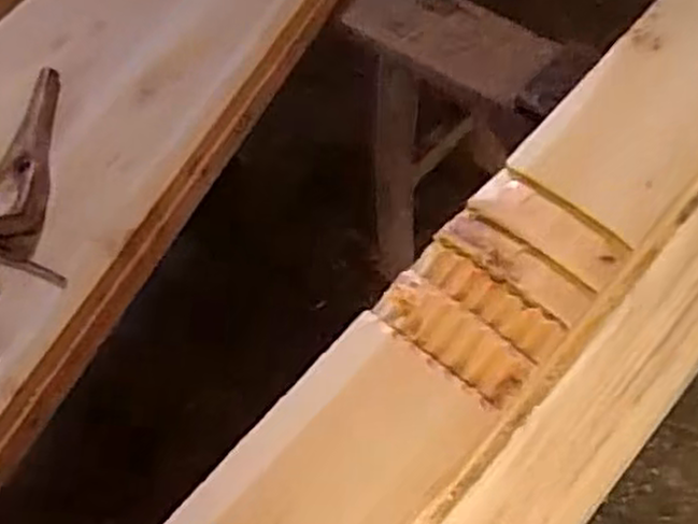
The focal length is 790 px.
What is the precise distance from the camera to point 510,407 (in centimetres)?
31.9

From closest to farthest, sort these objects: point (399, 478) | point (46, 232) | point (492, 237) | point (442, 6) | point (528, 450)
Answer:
point (399, 478) < point (492, 237) < point (528, 450) < point (46, 232) < point (442, 6)

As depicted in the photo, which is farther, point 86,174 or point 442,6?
point 442,6

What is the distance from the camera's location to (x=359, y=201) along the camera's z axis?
1.94 metres

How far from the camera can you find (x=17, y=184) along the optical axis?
3.411 feet

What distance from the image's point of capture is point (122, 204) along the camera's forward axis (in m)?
1.07

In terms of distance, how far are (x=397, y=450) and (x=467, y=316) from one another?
61mm

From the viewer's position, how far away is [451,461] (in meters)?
0.31

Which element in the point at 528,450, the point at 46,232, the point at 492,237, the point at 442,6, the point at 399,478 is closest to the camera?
the point at 399,478

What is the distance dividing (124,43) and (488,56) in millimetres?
591

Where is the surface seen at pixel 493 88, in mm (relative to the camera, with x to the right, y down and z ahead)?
(236, -282, 1292)

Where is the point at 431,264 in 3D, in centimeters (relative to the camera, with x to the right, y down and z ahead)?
(3.6, 0.1, 34.0)

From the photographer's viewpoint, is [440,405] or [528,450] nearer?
[440,405]

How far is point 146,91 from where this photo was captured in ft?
4.01

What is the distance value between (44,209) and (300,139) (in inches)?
36.20

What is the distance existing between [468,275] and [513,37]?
1.00m

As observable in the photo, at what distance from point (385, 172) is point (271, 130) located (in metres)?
0.48

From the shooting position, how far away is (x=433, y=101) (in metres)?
1.35

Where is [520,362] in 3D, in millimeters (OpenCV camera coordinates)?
(69, 41, 318)

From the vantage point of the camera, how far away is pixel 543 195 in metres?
0.35

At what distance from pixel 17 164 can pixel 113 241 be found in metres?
0.17

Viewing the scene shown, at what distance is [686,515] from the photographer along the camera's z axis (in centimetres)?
132.0

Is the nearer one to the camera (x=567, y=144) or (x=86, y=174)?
(x=567, y=144)
